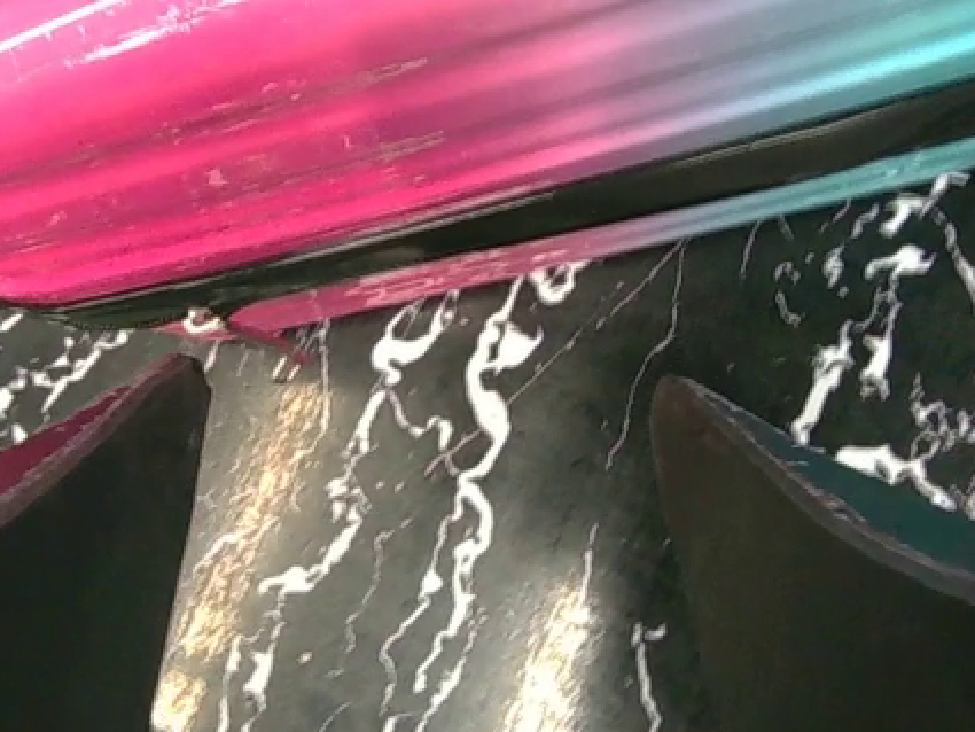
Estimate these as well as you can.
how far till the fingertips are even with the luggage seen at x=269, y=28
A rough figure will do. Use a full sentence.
Along where the gripper points, the separation between its tips and the luggage seen at x=269, y=28 is 0.05 metres.
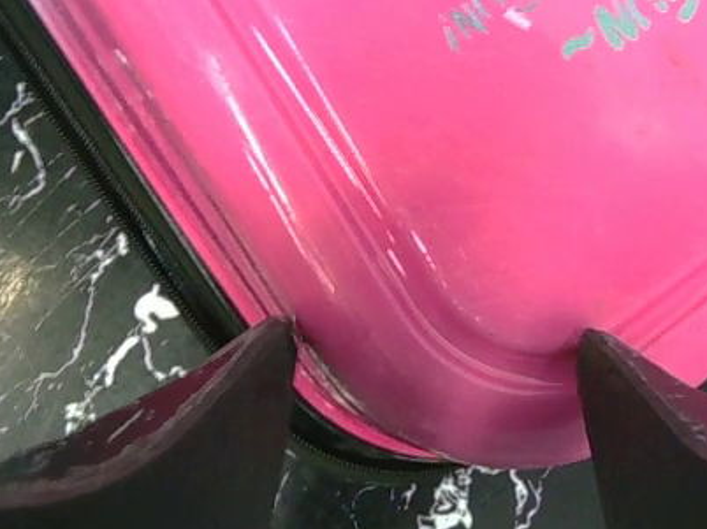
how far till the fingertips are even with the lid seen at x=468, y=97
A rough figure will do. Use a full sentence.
Along where the gripper points, the separation between its tips and the lid seen at x=468, y=97 is 0.04 metres.
